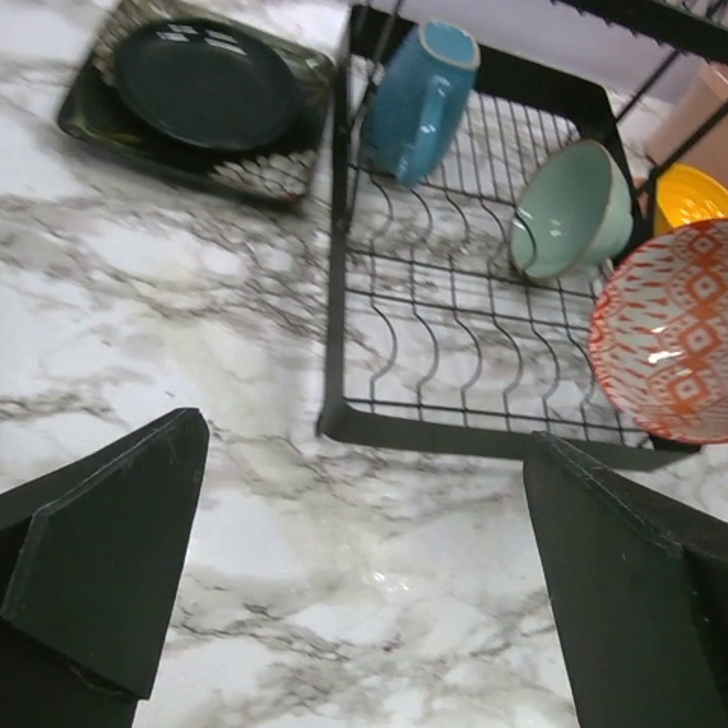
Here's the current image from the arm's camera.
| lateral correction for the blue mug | right |
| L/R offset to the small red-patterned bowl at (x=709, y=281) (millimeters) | right by 191 |
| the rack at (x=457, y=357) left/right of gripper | right |
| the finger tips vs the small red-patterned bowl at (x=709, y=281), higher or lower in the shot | lower |
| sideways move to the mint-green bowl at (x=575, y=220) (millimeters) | right by 174 |
